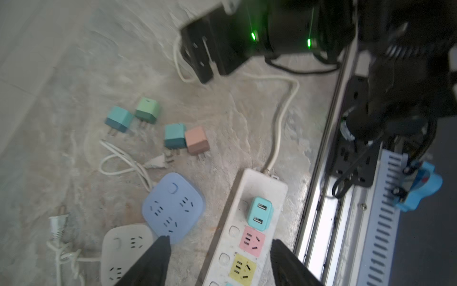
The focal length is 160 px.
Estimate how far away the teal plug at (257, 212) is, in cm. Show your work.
Real span ≈ 3.1 cm
Opposite edges: (249, 210), (271, 217)
Span in the image = √((271 − 249)² + (217 − 210)²) = 23 px
Distance = focal length × real span ÷ span in the image = 160 × 3.1 ÷ 23 = 21.6 cm
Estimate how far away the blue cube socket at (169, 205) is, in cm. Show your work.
Real span ≈ 9.8 cm
Opposite edges: (152, 190), (193, 225)
Span in the image = √((193 − 152)² + (225 − 190)²) = 54 px
Distance = focal length × real span ÷ span in the image = 160 × 9.8 ÷ 54 = 29.0 cm
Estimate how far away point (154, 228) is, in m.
0.281
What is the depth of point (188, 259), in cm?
29.0
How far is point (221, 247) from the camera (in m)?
0.260
